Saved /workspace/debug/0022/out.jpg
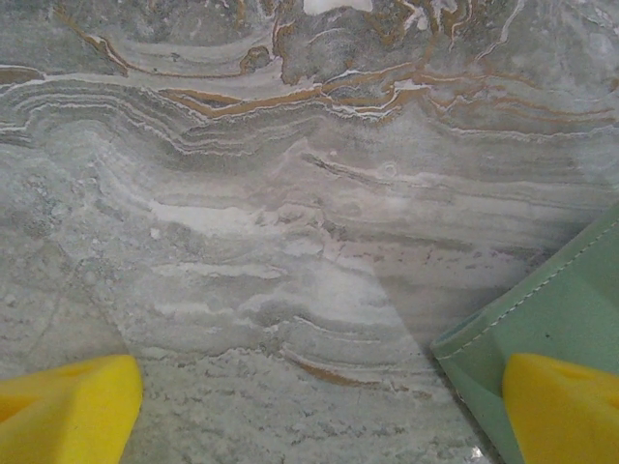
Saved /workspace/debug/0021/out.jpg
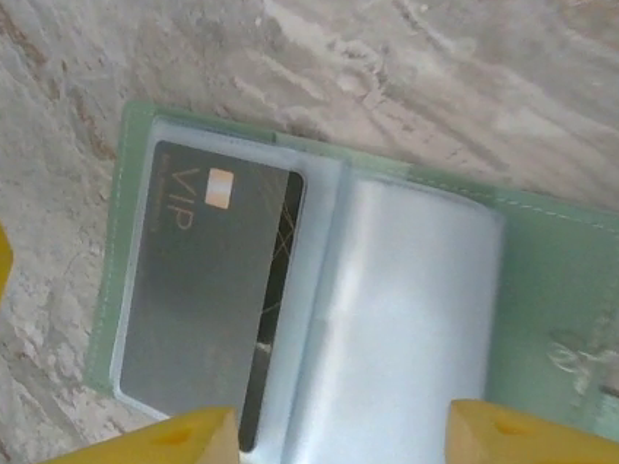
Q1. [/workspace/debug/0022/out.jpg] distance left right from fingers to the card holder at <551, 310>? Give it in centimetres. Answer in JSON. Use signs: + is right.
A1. {"right_cm": 6.0}

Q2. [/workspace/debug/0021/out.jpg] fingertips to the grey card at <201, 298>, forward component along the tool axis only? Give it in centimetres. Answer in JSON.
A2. {"result_cm": 7.9}

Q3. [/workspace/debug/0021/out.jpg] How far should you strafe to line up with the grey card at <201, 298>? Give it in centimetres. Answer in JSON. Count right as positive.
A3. {"right_cm": -4.3}

